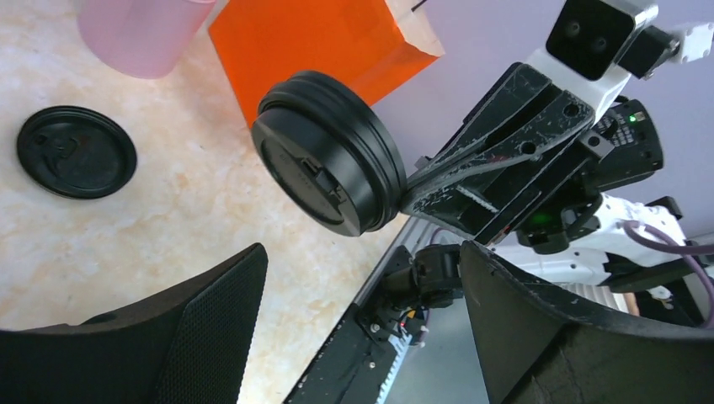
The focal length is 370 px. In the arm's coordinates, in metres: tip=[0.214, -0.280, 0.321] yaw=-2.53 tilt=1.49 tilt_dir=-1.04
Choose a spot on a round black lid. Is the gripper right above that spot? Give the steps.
Round black lid: pixel (75, 147)
Spot straight below the gripper: (131, 355)
Error right in the picture ≈ -0.112 m
Error up in the picture ≈ 0.169 m
Picture right, in the arm's axes = (cos(yaw), sin(yaw)) = (cos(-2.53), sin(-2.53)) = (-0.819, -0.574)
Picture up, in the arm's axes = (-sin(yaw), cos(yaw)) = (0.574, -0.819)
Move = error right × picture right + error up × picture up = -0.112 × (-0.819, -0.574) + 0.169 × (0.574, -0.819) = (0.189, -0.074) m
New position = tip + move = (0.214, -0.280) + (0.189, -0.074) = (0.403, -0.354) m
Distance to move = √(0.189² + (-0.074)²) = 0.203 m
Lined up (within 0.02 m)? 0.203 ≥ 0.02, so no
